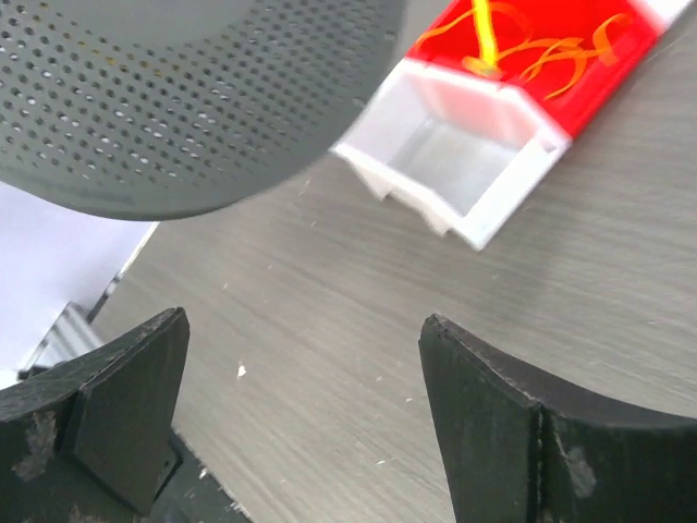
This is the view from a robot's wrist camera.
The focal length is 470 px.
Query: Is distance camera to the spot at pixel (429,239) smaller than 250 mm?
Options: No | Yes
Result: No
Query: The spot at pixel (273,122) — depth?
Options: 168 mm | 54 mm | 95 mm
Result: 168 mm
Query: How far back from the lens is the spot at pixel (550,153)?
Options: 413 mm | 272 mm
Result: 413 mm
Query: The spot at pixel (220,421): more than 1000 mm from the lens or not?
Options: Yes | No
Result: No
